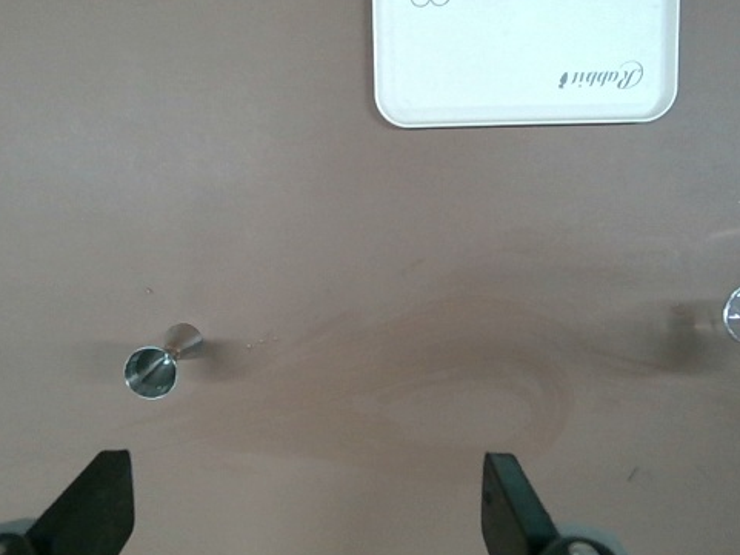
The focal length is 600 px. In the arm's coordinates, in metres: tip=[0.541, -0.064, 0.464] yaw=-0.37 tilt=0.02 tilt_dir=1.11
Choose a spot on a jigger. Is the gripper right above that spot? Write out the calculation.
Jigger: pixel (153, 365)
Going straight down, the gripper lands at: (335, 291)
Offset right in the picture ≈ -0.166 m
Offset up in the picture ≈ -0.055 m
Picture right, in the arm's axes = (cos(yaw), sin(yaw)) = (cos(-0.37), sin(-0.37)) = (0.932, -0.362)
Picture up, in the arm's axes = (-sin(yaw), cos(yaw)) = (0.362, 0.932)
Move = offset right × picture right + offset up × picture up = -0.166 × (0.932, -0.362) + (-0.055) × (0.362, 0.932) = (-0.175, 0.009) m
Goal = tip + move = (0.541, -0.064) + (-0.175, 0.009) = (0.366, -0.055) m
Length of the move = √((-0.175)² + 0.009²) = 0.175 m
Lined up (within 0.02 m)? 0.175 ≥ 0.02, so no
